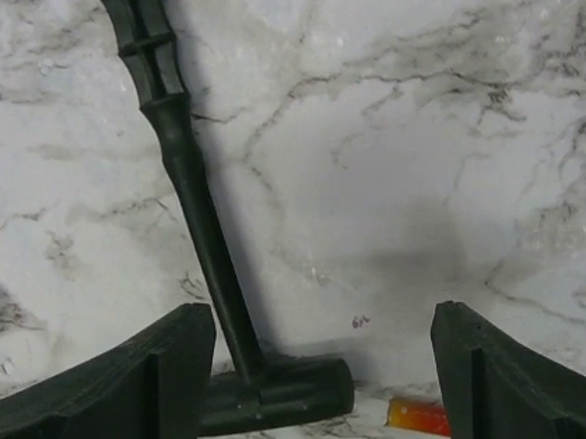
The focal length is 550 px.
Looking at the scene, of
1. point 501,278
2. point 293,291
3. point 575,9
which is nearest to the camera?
point 575,9

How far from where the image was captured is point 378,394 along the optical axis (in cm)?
21.6

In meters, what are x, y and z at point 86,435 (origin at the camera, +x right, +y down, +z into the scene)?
(-0.029, 0.030, 0.079)

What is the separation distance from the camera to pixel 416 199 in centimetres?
19.5

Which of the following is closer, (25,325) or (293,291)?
(293,291)

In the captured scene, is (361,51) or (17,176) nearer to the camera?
(361,51)

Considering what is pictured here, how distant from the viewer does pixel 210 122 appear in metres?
0.210

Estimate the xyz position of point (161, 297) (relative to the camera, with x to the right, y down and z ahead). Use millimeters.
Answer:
(-54, 32, 232)

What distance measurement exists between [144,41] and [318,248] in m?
0.095

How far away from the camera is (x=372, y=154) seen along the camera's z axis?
19.6cm

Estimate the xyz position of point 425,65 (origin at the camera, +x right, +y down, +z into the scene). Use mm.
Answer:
(45, -52, 184)

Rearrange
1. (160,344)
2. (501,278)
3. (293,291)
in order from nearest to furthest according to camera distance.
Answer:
1. (160,344)
2. (501,278)
3. (293,291)

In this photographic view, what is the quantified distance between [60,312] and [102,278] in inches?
1.12

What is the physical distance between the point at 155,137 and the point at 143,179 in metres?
0.018

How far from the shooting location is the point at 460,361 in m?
0.114

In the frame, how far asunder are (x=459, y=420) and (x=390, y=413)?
9.7cm

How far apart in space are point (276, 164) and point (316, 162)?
0.051 feet

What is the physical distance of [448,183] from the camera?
0.625 feet

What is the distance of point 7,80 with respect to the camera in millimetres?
229

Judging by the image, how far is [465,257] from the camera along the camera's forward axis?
0.195 m

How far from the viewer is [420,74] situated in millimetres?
185

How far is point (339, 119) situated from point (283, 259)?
58mm
